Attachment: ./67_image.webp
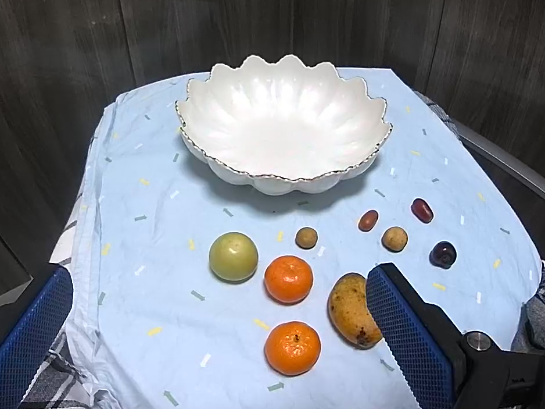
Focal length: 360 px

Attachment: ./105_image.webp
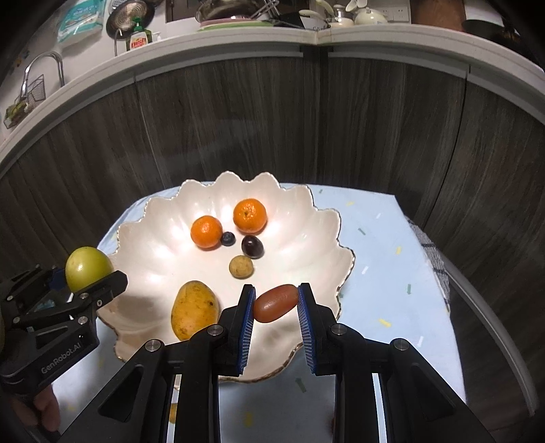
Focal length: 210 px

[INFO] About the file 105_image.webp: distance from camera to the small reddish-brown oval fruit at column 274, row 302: 107mm
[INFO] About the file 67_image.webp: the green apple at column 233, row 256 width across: 47mm
